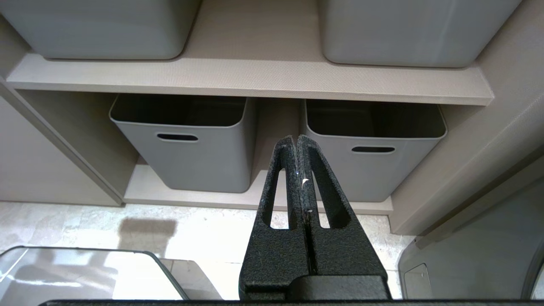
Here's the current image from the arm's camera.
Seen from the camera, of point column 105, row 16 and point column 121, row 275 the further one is point column 121, row 275.
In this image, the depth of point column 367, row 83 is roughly 389 millimetres.
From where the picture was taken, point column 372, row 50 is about 377 millimetres away.
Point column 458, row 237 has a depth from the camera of 449 millimetres.
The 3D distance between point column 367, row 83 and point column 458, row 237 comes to 301 millimetres.
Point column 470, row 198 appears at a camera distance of 508 millimetres.
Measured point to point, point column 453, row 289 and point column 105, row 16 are 658 millimetres apart.
